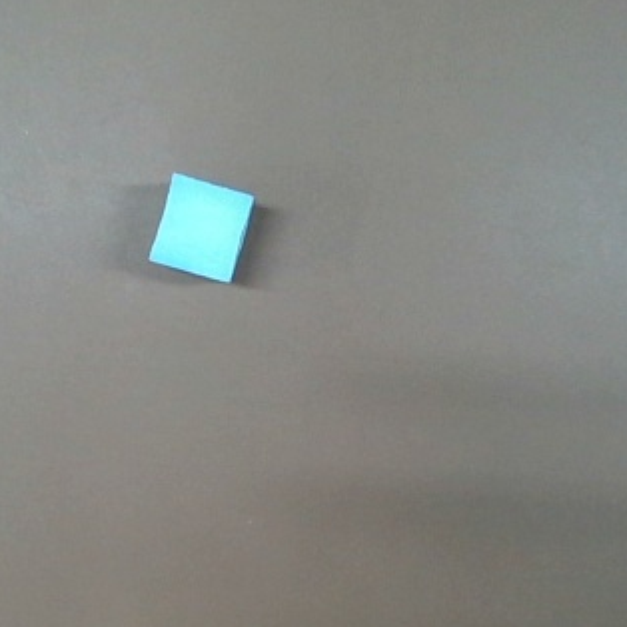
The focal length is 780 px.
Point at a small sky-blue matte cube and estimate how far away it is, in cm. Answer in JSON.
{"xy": [200, 232], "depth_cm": 52.6}
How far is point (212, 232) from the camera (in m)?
0.53
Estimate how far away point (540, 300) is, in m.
0.59
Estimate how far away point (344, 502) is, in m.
0.62
